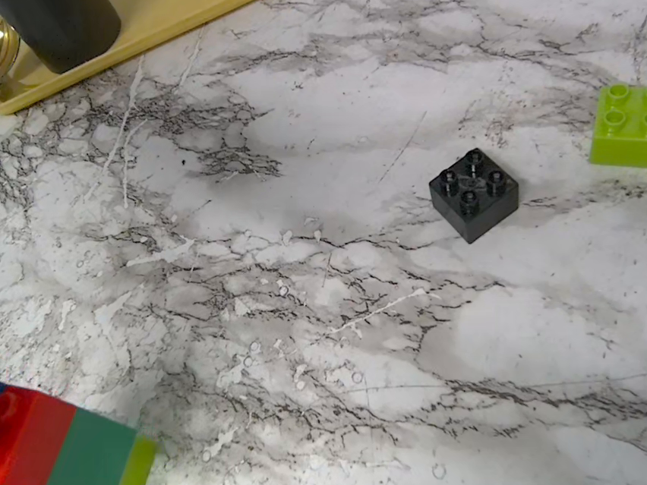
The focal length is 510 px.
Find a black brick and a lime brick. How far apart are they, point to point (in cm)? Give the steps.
Black brick: pixel (471, 192), depth ≈ 25.2 cm
Lime brick: pixel (632, 126), depth ≈ 24.3 cm
Gap in the image plane ≈ 8.0 cm
Depth gap = 25.2 - 24.3 = 0.9 cm
Total distance = √(gap in the image plane² + depth gap²) = √(8.0² + 0.9²) = 8.1 cm
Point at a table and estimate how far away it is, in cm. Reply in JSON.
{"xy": [406, 373], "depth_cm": 24.1}
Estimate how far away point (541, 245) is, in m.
0.250
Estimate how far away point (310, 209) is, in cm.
30.6
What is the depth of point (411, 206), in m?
0.285
